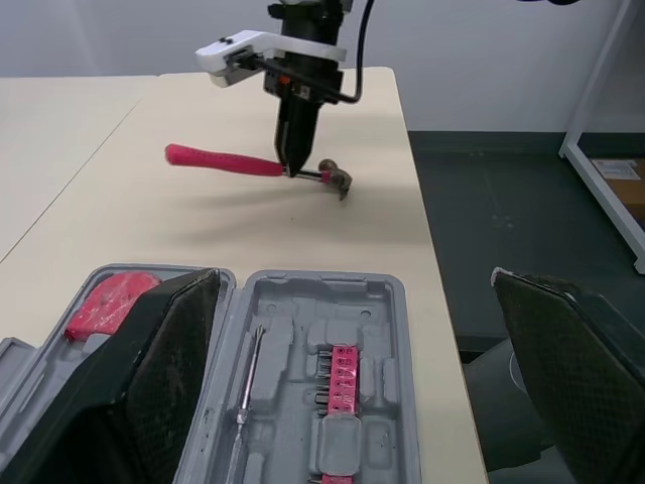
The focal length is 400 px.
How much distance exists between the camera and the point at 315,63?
302mm

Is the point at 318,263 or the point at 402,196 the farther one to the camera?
the point at 402,196

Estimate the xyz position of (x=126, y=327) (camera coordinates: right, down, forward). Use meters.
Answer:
(-0.034, 0.014, 0.067)

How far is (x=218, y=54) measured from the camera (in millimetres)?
263

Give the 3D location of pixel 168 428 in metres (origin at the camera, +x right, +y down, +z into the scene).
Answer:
(-0.026, 0.032, 0.067)

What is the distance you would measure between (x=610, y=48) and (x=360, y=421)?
157.5cm

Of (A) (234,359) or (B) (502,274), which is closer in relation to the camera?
(B) (502,274)

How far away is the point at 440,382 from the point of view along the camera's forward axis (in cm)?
26.2

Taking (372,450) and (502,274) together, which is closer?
(502,274)

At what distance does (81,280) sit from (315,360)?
22.0 cm

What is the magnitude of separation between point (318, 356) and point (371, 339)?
3.8cm

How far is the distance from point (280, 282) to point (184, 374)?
0.226m

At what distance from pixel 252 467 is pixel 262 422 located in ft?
0.091

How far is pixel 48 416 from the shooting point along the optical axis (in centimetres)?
5.4

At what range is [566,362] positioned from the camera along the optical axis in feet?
0.234

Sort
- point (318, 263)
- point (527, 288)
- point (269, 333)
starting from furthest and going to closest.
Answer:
point (318, 263) > point (269, 333) > point (527, 288)

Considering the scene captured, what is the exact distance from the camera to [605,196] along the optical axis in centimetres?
135.0

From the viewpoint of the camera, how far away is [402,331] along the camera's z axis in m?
0.265

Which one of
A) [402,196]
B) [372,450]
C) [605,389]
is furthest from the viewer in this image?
[402,196]

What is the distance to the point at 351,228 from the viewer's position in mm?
372

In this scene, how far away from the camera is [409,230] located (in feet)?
1.208

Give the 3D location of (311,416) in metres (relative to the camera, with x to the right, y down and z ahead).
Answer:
(-0.007, 0.106, 0.240)
